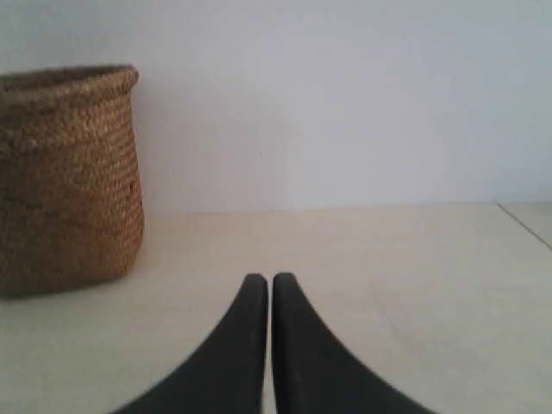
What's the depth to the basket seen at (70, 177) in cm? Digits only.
46.4
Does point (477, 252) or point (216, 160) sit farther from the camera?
point (216, 160)
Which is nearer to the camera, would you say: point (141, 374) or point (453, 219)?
point (141, 374)
